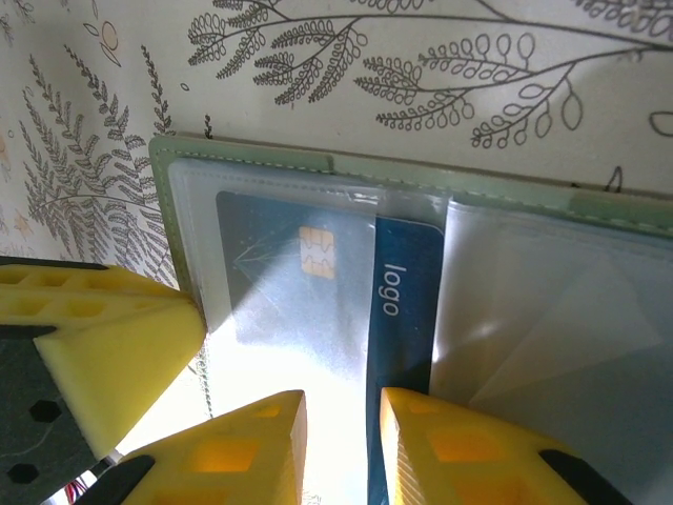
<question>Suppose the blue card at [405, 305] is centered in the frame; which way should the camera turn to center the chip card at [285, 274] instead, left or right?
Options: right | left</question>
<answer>left</answer>
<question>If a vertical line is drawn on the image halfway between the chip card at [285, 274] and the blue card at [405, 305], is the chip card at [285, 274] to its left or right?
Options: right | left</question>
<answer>left</answer>
